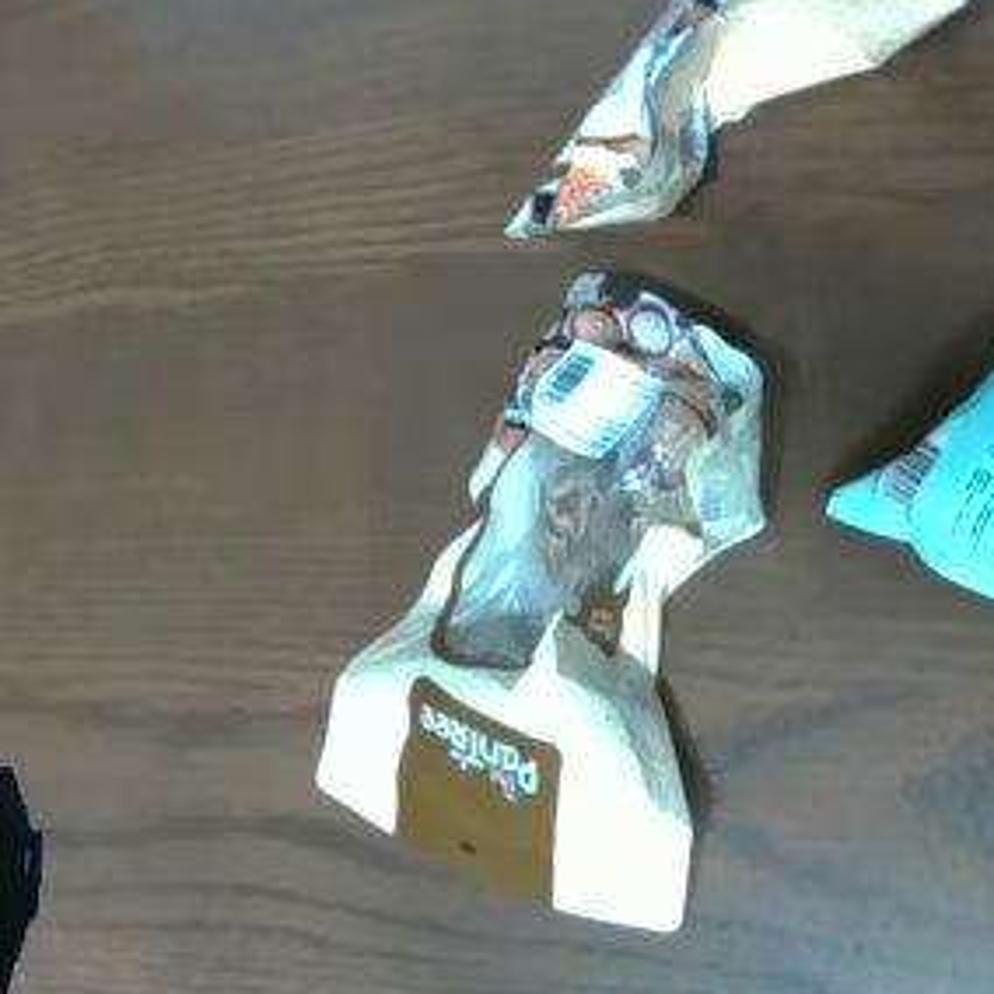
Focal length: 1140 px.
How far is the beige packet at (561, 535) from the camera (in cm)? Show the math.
True size ≈ 22.3 cm
Opposite edges: (491, 884), (614, 276)
Size in pixels = sqrt((614 - 491)^2 + (884 - 276)^2) = 620 px
Distance from the camera = focal length * true size / size in pixels = 1140 * 22.3 / 620 = 41.0 cm
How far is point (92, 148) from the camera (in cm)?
58.8
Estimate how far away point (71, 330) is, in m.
0.553
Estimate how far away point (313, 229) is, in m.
0.523
